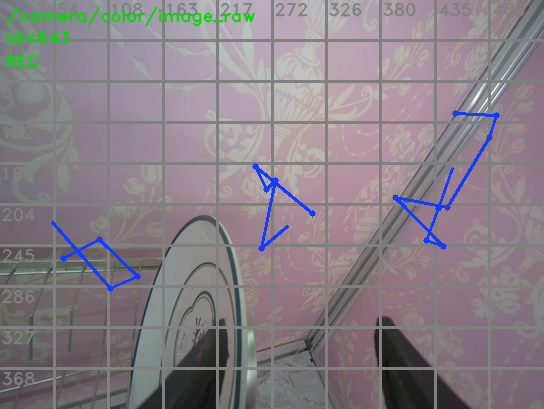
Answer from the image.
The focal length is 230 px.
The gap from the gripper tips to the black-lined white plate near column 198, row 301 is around 132 millimetres.
